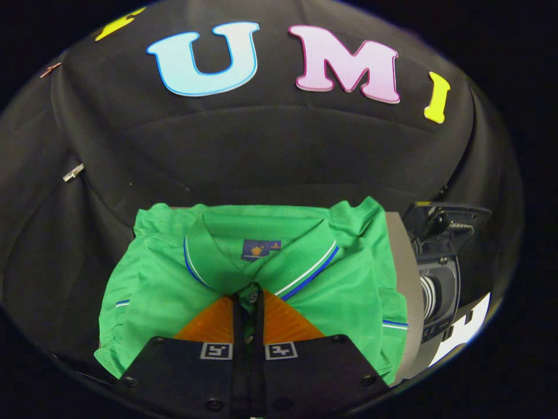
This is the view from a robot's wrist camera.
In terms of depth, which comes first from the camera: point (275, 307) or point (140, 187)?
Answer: point (275, 307)
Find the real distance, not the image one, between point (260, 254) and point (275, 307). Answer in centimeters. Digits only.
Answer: 9.2
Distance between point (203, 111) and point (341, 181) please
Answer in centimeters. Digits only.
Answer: 60.1
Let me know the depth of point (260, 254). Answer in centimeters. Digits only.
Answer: 19.8
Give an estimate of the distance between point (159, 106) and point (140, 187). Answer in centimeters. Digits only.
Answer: 46.0
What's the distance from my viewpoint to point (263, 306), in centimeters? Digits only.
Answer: 10.9
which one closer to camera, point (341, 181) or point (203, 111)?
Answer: point (203, 111)
